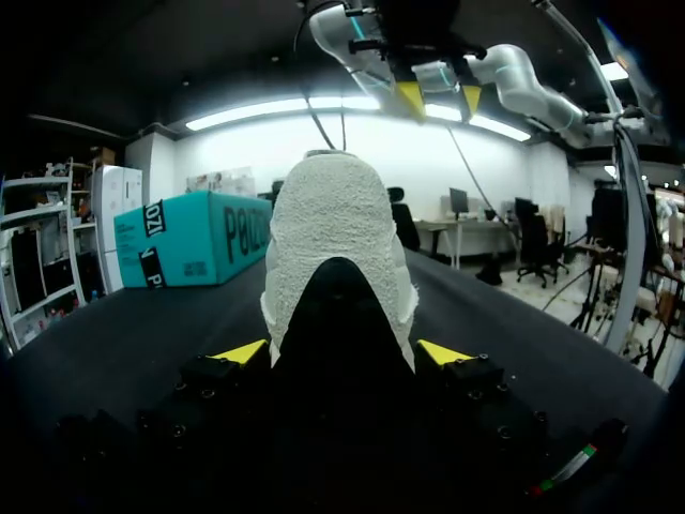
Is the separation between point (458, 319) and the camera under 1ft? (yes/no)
Yes
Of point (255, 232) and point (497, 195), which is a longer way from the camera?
Point (497, 195)
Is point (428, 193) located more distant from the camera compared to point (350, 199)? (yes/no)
Yes
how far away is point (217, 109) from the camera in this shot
Roughly 7.4ft
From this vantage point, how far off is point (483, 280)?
Roughly 7.9ft
